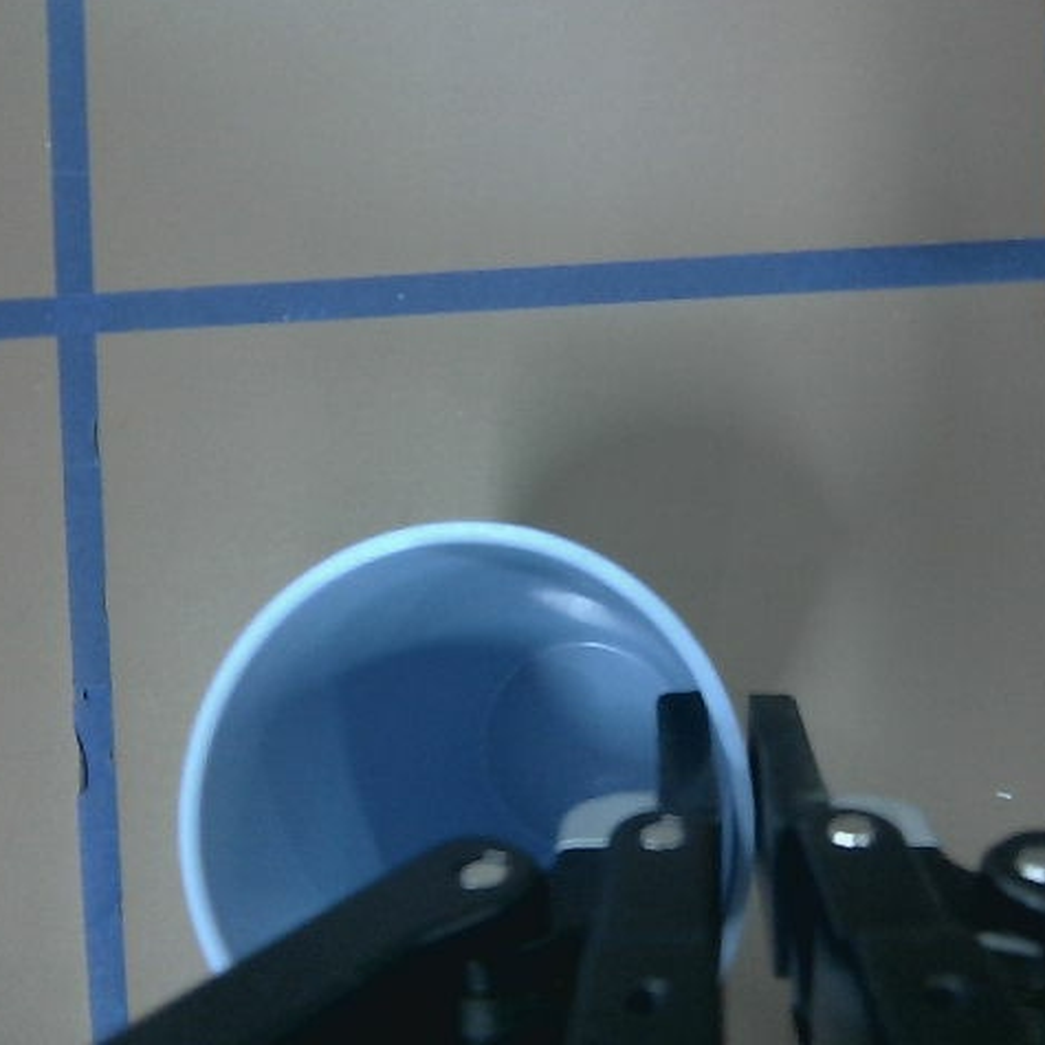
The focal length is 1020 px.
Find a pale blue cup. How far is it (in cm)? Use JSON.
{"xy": [397, 760], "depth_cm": 19.3}
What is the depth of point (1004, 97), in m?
0.234
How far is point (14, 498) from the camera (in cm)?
24.6
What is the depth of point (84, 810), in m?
0.242
